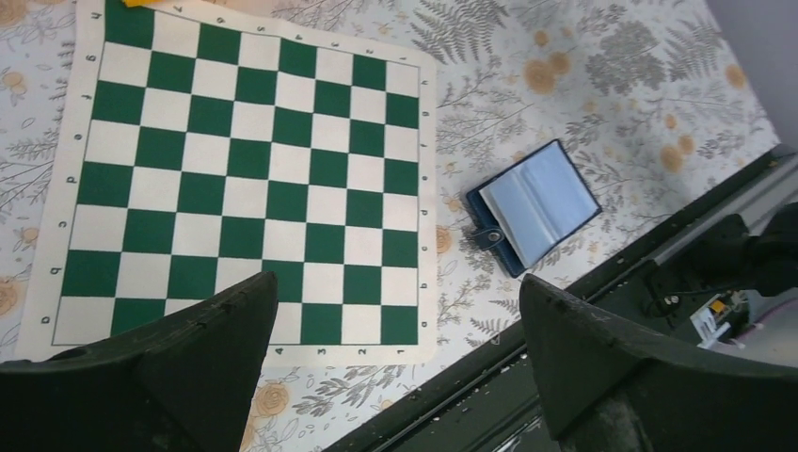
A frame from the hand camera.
L/R of the chessboard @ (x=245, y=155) w.r.t. gripper = left
end effector advance needed to reach the chessboard = 0.210 m
